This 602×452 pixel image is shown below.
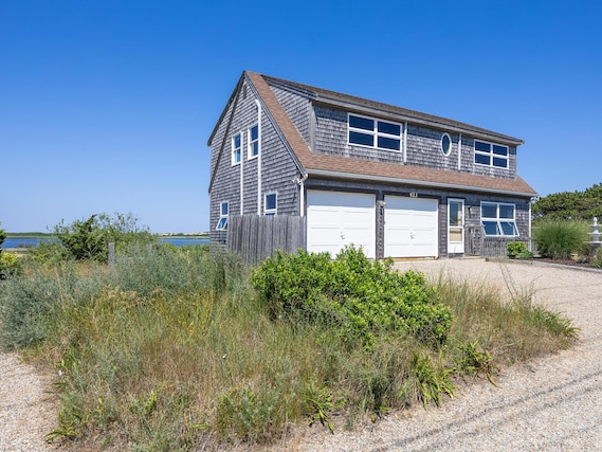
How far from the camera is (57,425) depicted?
2.96 meters

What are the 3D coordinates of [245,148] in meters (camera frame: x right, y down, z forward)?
(-2.28, -3.22, 15.61)

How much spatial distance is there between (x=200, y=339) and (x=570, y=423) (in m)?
3.29

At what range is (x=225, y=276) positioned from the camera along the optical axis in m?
6.00

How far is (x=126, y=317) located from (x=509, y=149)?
19.2 metres

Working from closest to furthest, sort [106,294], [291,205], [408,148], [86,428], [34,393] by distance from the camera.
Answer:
[86,428], [34,393], [106,294], [291,205], [408,148]

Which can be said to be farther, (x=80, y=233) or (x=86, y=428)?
(x=80, y=233)

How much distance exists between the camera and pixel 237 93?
16.5 m

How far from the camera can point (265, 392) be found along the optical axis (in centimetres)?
294

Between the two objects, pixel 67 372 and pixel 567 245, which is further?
pixel 567 245

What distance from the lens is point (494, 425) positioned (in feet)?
9.73

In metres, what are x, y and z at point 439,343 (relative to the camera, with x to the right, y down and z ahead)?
(1.53, 1.30, 4.10)

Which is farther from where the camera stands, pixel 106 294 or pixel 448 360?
pixel 106 294

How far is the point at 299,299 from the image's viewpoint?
14.7 ft

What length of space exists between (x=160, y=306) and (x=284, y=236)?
5.56 m

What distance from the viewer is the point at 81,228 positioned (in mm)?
12789

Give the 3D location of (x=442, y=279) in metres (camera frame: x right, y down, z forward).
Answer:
(2.66, 1.01, 6.97)

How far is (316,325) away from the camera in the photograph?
13.3 ft

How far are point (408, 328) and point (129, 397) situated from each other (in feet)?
8.63

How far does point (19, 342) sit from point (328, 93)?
13.5 metres

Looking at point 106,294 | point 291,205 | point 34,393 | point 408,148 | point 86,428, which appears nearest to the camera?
point 86,428

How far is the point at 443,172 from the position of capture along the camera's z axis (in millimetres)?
15655

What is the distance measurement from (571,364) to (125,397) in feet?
15.2
